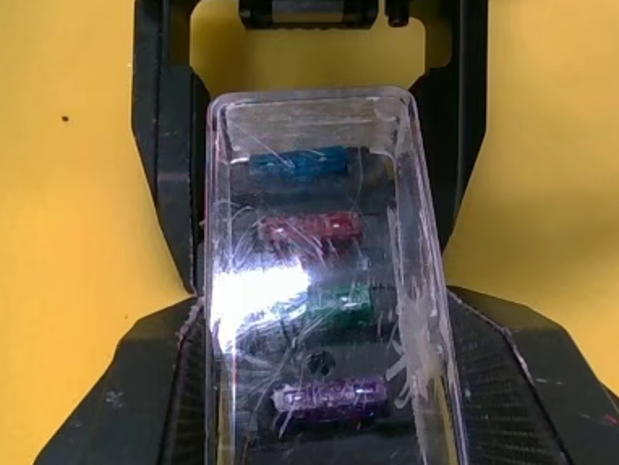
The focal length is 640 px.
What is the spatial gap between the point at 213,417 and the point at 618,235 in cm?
11.2

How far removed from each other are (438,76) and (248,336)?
0.258 feet

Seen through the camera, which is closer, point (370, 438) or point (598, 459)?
point (598, 459)

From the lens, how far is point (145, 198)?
0.147 metres

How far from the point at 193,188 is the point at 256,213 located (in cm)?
3.4

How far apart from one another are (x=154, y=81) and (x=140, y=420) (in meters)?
0.092

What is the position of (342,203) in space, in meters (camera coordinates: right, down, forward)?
(0.005, -0.005, 0.109)

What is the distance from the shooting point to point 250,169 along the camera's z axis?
112mm

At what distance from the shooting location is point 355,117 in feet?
0.363

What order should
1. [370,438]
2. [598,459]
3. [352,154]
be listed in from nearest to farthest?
[598,459], [370,438], [352,154]

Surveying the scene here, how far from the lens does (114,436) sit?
0.063m

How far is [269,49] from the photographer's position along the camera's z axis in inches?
6.77

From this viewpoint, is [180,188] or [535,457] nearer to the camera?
[535,457]

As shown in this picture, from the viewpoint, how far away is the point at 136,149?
152mm

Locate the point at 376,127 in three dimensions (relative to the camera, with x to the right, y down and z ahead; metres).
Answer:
(0.011, -0.018, 0.112)

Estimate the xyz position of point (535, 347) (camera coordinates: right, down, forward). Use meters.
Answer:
(0.026, 0.013, 0.075)

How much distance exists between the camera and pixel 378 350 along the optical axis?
0.094m

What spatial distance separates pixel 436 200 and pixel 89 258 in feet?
0.254

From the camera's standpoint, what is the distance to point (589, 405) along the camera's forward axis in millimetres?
67

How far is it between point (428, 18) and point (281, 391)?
3.92 inches

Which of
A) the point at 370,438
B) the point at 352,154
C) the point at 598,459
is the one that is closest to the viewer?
the point at 598,459

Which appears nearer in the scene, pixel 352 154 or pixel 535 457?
pixel 535 457

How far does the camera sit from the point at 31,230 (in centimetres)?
14.3
